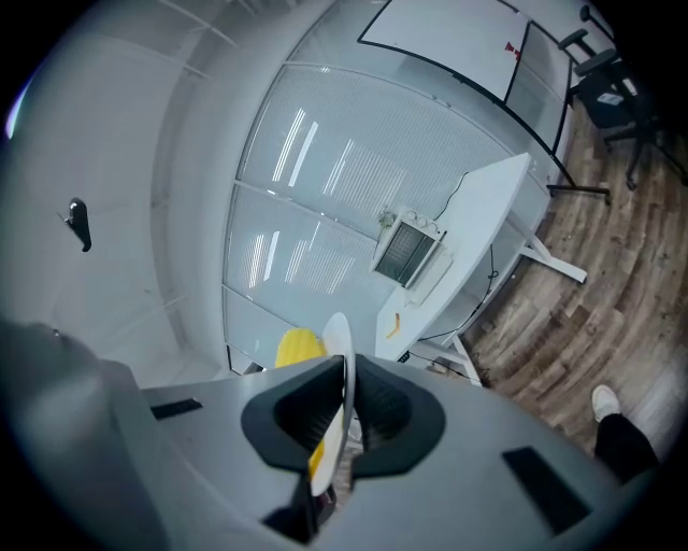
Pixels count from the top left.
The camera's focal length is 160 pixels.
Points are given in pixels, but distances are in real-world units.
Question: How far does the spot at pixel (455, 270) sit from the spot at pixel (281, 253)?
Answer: ~1.254 m

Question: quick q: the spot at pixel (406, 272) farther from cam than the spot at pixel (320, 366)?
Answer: yep

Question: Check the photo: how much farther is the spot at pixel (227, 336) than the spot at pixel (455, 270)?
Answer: Around 1.432 m deeper.

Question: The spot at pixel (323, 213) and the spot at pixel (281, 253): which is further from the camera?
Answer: The spot at pixel (281, 253) lies farther out.

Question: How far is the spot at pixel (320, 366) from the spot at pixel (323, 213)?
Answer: About 1.178 m apart.

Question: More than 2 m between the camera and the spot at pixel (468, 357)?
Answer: nope

